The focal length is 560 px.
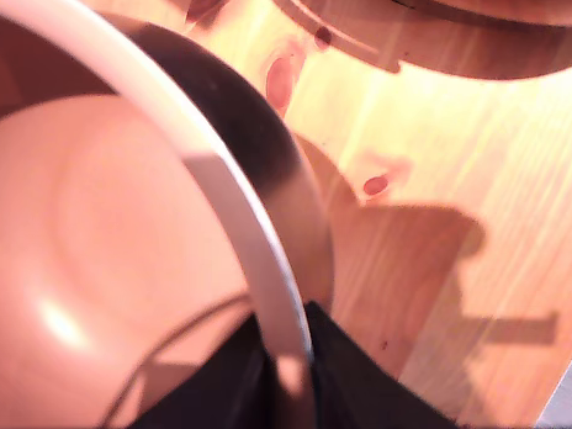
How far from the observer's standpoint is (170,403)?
0.289 feet

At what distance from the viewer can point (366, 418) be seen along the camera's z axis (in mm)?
83

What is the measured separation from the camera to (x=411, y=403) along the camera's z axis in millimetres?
87

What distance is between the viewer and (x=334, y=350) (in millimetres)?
105

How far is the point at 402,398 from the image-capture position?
0.292ft

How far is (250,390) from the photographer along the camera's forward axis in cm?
9.5

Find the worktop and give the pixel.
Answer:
(459, 142)

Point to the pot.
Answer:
(74, 255)

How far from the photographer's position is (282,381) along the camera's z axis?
0.107 m

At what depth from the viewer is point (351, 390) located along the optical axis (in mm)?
91
